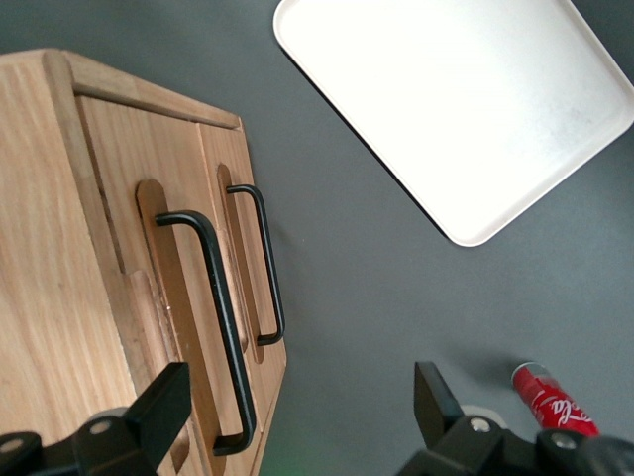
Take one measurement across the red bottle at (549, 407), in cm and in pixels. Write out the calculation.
Physical span ~ 4.8 cm
Edges: (537, 419), (565, 393)
Span in pixels = sqrt((565 - 537)**2 + (419 - 393)**2) = 38 px
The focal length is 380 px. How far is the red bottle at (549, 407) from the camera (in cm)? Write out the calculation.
Distance from the camera = focal length * physical span / span in pixels = 380 * 4.8 / 38 = 48.0 cm
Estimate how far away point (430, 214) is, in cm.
49.4
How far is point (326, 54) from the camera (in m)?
0.459
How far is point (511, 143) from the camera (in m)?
0.471
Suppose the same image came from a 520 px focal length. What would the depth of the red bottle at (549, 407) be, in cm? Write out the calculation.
Distance from the camera = focal length * physical span / span in pixels = 520 * 4.8 / 38 = 65.7 cm
